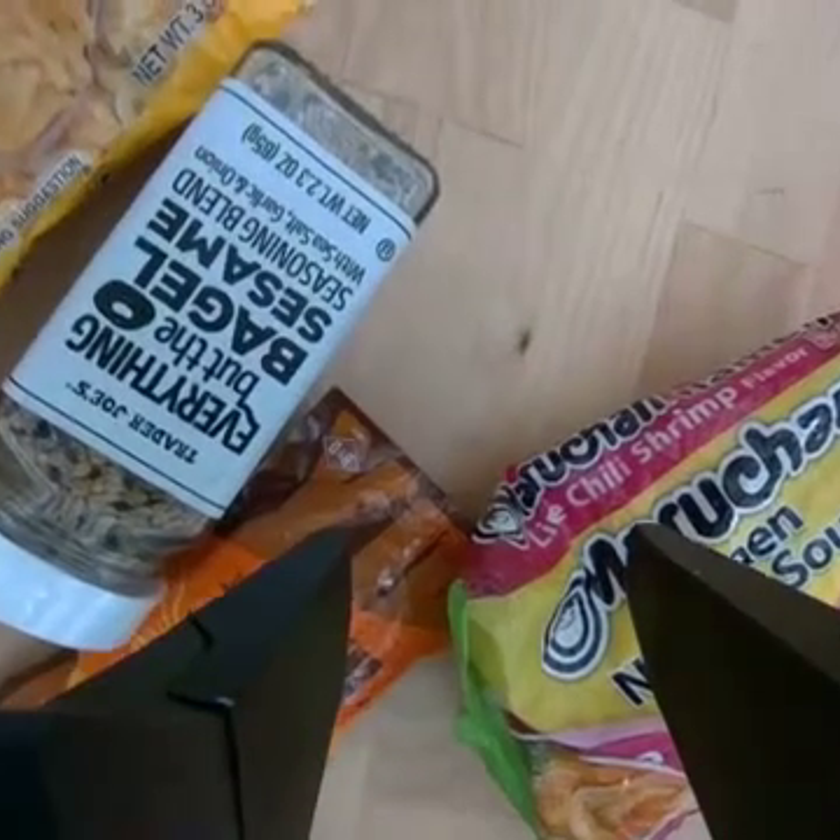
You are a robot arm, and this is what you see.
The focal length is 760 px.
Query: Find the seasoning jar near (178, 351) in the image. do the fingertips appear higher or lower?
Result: lower
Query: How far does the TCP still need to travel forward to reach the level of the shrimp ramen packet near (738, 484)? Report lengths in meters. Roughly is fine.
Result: 0.05 meters
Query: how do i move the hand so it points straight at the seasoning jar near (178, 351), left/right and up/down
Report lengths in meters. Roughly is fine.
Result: left 0.05 meters, up 0.02 meters
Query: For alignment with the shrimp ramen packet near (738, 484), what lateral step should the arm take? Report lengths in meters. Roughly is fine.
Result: right 0.06 meters
